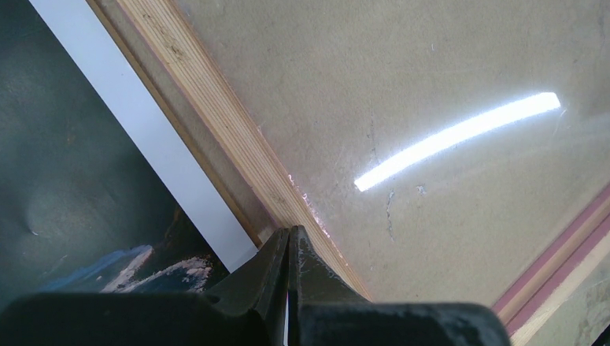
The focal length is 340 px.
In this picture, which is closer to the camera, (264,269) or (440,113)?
(264,269)

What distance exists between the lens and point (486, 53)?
0.202m

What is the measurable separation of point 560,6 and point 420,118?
13.3cm

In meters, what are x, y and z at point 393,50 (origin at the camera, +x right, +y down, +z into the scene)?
(0.047, -0.065, 0.179)

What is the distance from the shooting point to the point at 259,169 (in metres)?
0.145

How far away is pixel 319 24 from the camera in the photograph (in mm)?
163

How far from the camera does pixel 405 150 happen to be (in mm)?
189

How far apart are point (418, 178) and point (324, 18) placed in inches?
3.96

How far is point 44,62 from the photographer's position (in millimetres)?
124

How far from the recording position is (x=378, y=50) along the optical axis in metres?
0.175

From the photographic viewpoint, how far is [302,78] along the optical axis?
16.2 cm

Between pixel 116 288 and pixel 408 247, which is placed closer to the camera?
pixel 116 288

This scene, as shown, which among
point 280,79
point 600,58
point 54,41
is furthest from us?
point 600,58

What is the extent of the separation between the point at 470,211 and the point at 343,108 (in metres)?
0.110

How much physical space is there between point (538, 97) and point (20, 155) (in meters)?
0.283

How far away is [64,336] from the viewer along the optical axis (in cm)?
3.0

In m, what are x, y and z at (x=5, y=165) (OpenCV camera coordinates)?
(-0.110, -0.003, 0.124)

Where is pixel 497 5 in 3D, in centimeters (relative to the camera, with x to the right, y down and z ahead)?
(11.5, -10.0, 20.0)

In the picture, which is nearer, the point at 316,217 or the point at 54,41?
the point at 54,41

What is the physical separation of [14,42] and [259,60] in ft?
0.292

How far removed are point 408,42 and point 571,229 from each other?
19.8cm

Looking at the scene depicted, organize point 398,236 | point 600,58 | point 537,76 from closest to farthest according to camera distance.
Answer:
point 398,236
point 537,76
point 600,58

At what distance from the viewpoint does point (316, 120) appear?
167mm
